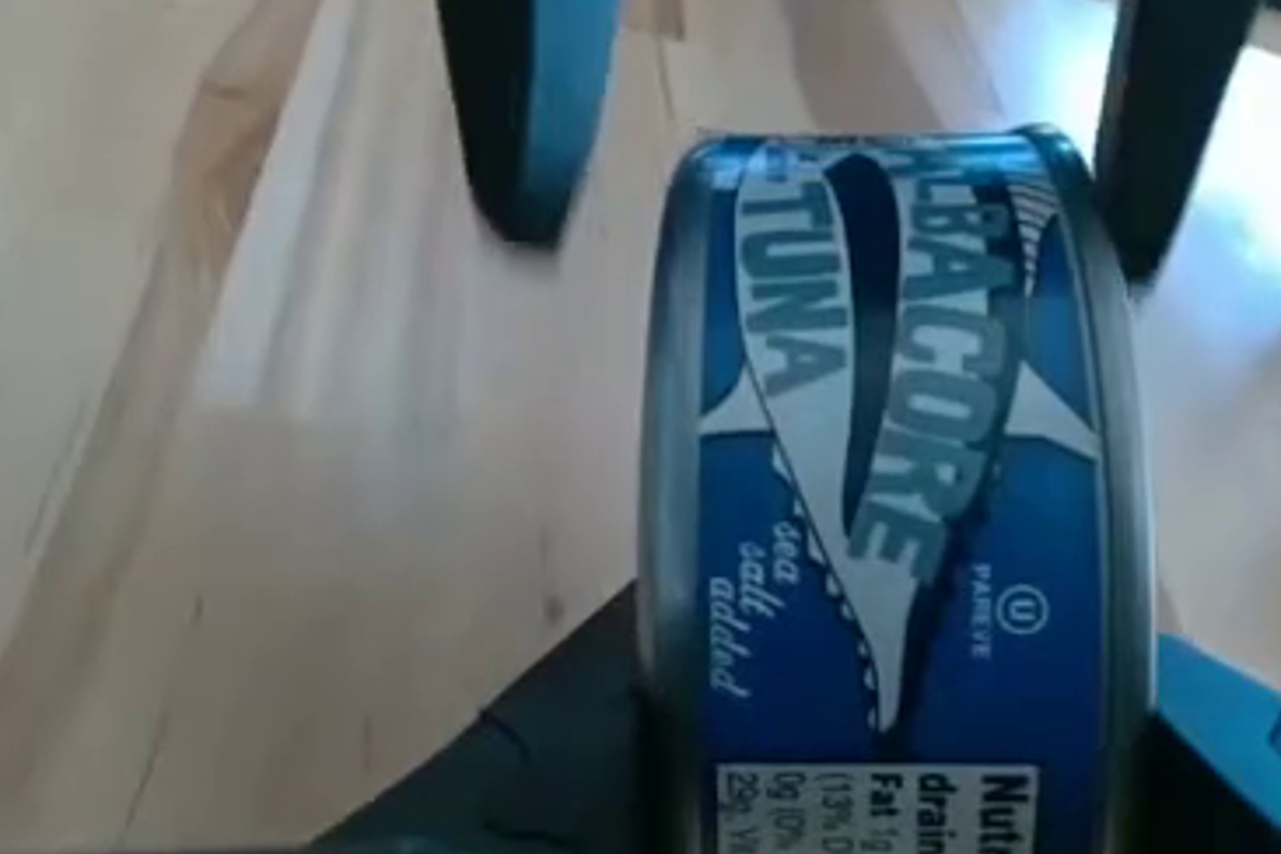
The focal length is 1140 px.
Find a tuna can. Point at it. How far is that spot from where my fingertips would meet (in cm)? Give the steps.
Where the fingertips would meet: at (873, 621), depth ≈ 10.9 cm
Tuna can: at (897, 722), depth ≈ 7.5 cm
Ahead = object depth − fingertip depth = 7.5 − 10.9 = -3.4 cm
Right of the fingertips ≈ -0.2 cm
Down from the fingertips ≈ 0.1 cm
Total distance = √(ahead² + right² + down²) = √((-3.4)² + (-0.2)² + 0.1²) = 3.4 cm
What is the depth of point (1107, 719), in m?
0.075
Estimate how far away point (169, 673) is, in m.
0.141
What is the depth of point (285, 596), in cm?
15.4
